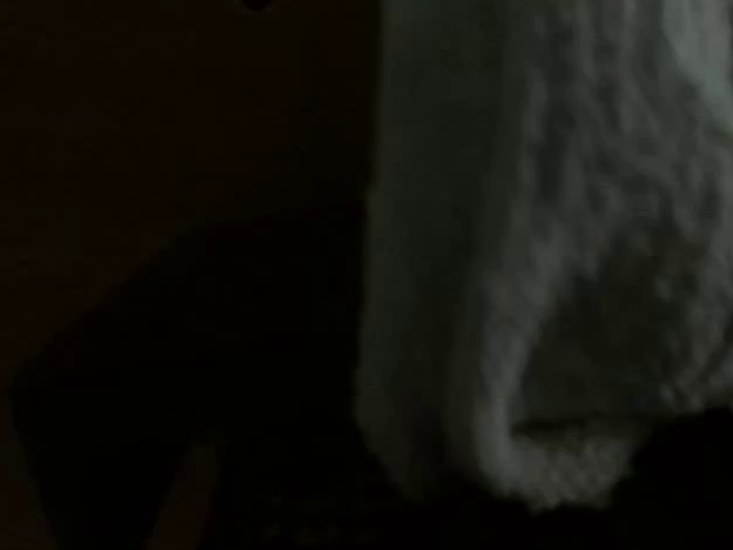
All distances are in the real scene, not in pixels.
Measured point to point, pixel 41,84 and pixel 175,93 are 3.2 centimeters apart.
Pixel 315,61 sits 23.8 centimeters from the camera.
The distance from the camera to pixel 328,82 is 23.9 centimeters.
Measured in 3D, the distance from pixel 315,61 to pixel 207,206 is 4.9 centimeters.
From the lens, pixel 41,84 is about 23.9 centimeters away.
